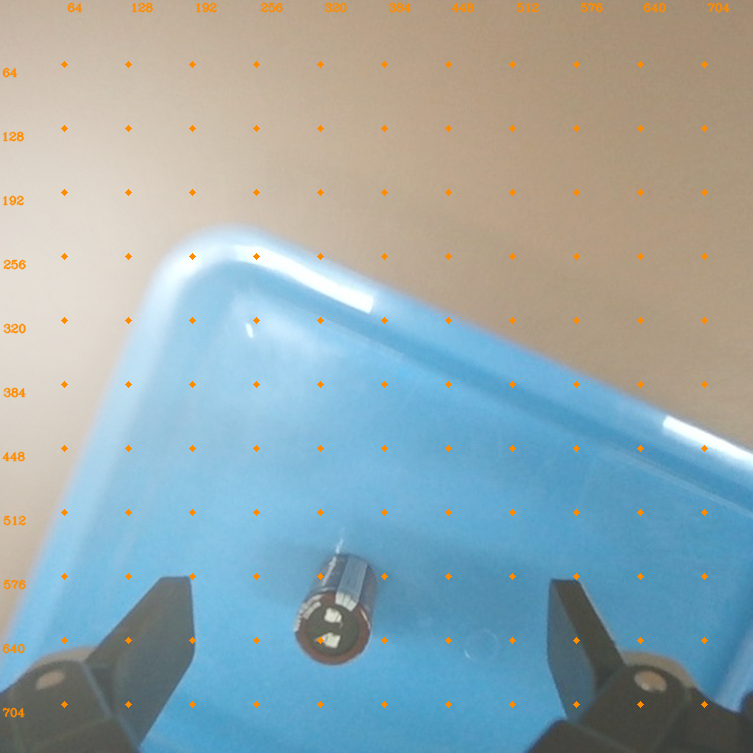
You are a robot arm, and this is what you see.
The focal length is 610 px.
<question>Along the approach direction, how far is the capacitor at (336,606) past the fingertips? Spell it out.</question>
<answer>Six centimetres</answer>
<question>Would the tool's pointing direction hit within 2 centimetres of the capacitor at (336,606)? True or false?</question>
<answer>False</answer>
